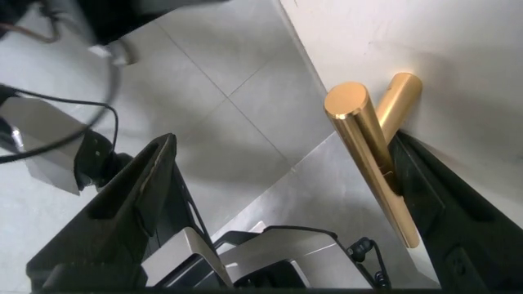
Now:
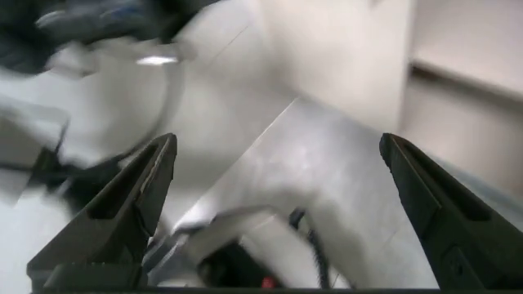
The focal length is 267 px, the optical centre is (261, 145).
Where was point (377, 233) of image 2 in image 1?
out of view
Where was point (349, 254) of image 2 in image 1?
out of view
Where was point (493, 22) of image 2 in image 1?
out of view
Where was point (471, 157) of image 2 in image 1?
out of view
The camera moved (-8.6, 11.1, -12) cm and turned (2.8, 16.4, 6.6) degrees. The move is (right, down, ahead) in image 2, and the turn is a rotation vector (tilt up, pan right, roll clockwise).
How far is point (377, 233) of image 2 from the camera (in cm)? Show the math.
Match in image 1: out of view, so can't triangulate
Depth by eye ≈ 72.9 cm
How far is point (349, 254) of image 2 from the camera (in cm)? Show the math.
Match in image 1: out of view, so can't triangulate
Depth by eye ≈ 73.6 cm
